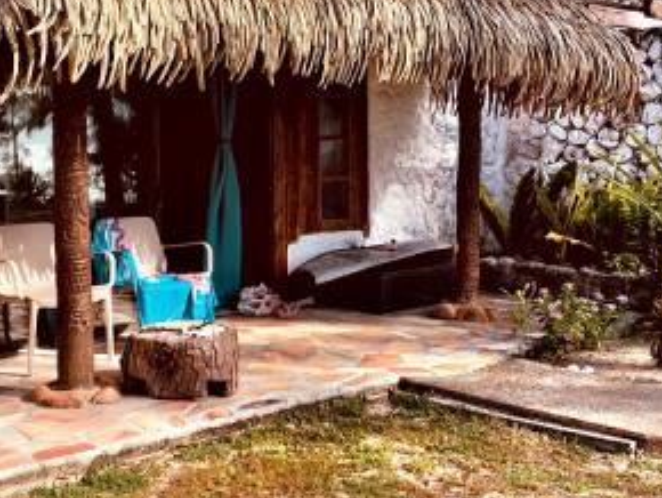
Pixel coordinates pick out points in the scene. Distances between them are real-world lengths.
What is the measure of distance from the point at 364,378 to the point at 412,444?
88cm

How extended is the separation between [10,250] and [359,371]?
2.13 m

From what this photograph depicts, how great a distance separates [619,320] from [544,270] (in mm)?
1170

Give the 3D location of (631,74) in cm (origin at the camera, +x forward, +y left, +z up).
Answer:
(703, -203, 119)

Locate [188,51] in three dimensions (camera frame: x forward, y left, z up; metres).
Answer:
(4.60, 0.65, 0.90)

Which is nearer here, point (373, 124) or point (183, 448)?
point (183, 448)

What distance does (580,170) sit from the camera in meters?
9.19

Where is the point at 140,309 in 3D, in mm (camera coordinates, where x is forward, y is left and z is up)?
(5891, 1095, -345)

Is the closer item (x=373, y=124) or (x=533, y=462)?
(x=533, y=462)

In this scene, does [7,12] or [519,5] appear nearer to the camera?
[7,12]

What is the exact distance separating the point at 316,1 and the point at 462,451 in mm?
2333

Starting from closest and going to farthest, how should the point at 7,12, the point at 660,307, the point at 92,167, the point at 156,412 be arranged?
the point at 7,12 → the point at 156,412 → the point at 660,307 → the point at 92,167

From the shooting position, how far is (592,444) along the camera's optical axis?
15.4ft

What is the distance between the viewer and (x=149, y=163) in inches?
307

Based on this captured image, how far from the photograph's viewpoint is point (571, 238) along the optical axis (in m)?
8.30

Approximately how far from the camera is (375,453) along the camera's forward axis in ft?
14.9

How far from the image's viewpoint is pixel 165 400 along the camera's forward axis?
196 inches

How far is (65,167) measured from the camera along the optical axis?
15.5 ft

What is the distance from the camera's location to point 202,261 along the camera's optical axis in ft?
25.8

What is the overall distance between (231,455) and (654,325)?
271 cm

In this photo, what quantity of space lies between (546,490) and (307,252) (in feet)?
13.7

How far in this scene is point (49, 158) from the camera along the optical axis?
6980 mm

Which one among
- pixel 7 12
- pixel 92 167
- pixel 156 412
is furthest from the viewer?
pixel 92 167
